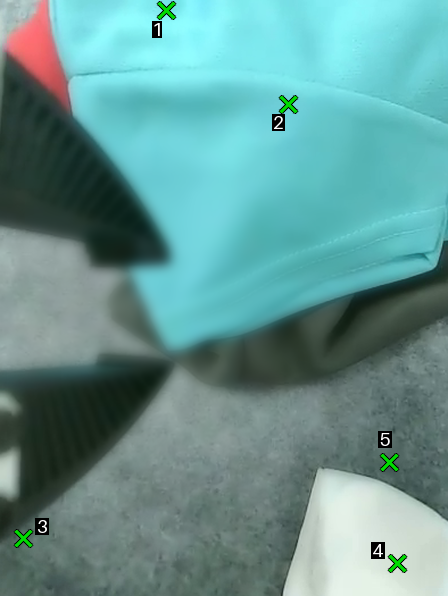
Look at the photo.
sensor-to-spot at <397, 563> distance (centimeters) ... 20
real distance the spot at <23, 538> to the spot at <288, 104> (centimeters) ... 23
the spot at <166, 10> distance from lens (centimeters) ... 16
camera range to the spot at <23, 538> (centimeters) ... 25
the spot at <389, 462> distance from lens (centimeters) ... 21
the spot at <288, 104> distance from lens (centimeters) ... 16
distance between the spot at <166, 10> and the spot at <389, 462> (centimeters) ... 19
